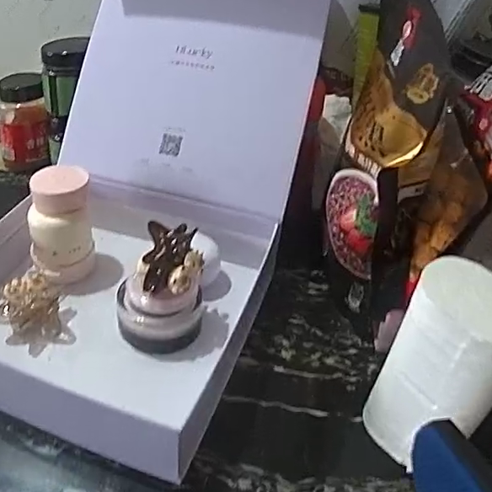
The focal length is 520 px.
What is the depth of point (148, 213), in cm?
47.9
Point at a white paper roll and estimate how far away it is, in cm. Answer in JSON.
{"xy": [467, 333], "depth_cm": 24.7}
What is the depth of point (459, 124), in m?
0.355
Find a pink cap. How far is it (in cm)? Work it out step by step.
Position in the image: (56, 188)
Edges: (30, 190), (87, 190)
Size in the image = 87 - 30 = 57 px
True size ≈ 4.7 cm
Depth = focal length * true size / size in the image = 520 * 4.7 / 57 = 42.9 cm
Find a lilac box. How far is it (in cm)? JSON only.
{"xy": [191, 97], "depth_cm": 44.7}
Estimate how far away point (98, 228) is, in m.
0.512
